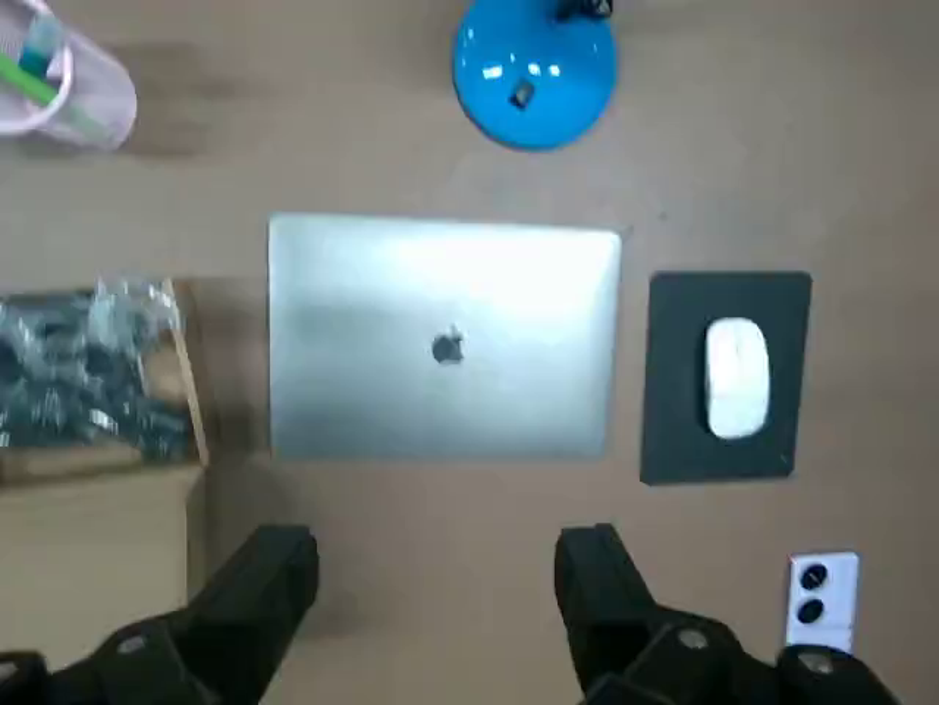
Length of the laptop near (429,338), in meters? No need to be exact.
I make the laptop near (429,338) about 0.31 m.

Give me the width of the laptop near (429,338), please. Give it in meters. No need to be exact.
Roughly 0.21 m.

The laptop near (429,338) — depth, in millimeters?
The laptop near (429,338) sits about 503 mm away.

